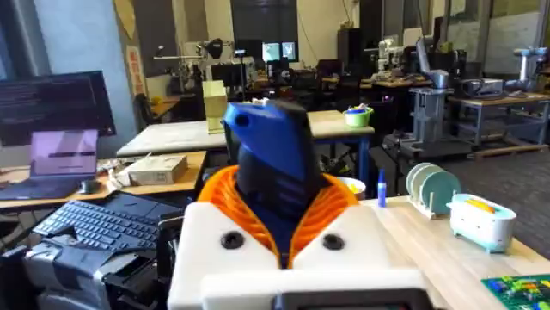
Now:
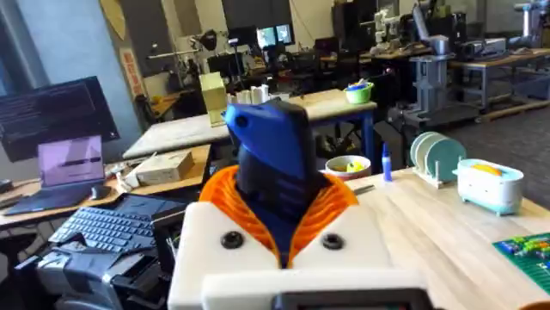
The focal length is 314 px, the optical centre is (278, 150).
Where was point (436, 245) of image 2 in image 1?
[426, 276]
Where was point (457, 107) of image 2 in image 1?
[451, 141]
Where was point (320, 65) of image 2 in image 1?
[321, 85]
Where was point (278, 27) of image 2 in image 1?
[284, 44]
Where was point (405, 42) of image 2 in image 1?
[406, 72]
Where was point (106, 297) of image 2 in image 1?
[95, 295]
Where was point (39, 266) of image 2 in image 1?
[27, 256]
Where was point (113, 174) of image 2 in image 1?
[105, 170]
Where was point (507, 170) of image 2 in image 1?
[500, 208]
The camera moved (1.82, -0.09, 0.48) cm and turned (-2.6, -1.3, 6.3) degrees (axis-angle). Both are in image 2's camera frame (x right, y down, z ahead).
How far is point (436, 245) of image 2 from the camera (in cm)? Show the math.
Match in image 1: (426, 276)
Lens distortion: small
Without the rotation = (426, 276) rotated by (2.6, 1.3, -6.3) degrees = (445, 244)
Disparity in x = 445 - 436 = 9 px, too small to triangulate
Depth by eye ≈ 60.3 cm
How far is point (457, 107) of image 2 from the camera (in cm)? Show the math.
Match in image 1: (451, 141)
Lens distortion: small
Without the rotation = (451, 141) rotated by (2.6, 1.3, -6.3) degrees = (458, 107)
Disparity in x = 458 - 457 = 1 px, too small to triangulate
Depth by eye ≈ 337.6 cm
